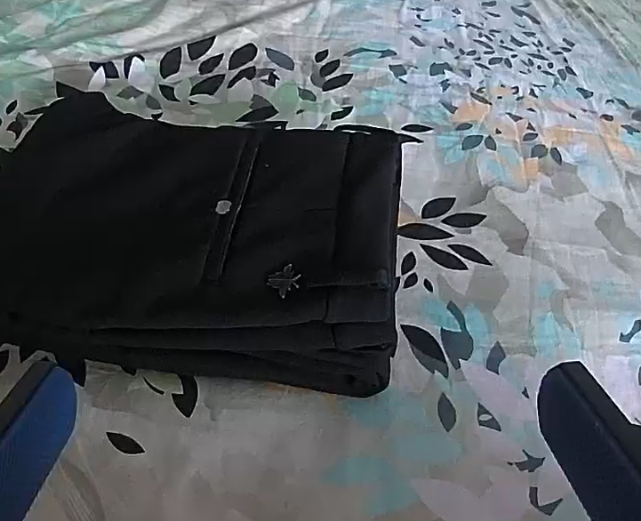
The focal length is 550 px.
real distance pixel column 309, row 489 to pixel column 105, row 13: 62.0 centimeters.
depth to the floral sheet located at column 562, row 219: 45.8 centimeters.
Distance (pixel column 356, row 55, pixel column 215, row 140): 26.6 centimeters.
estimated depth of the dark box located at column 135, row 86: Not in the image.
